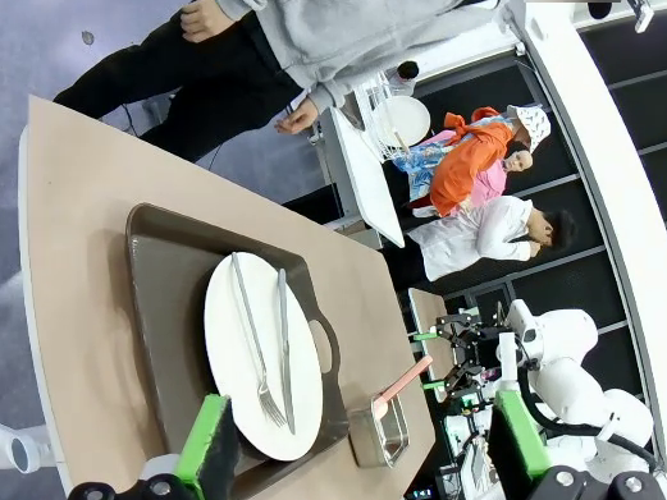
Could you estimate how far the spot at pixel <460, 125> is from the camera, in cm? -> It's about 222.9 cm away.
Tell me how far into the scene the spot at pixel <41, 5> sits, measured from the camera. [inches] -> Looks like 53.1 in.
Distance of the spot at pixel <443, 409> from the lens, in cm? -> Its depth is about 214.8 cm.
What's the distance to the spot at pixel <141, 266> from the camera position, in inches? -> It's 16.3 in away.
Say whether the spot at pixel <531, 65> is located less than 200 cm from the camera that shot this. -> no
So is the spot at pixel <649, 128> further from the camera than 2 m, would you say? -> yes
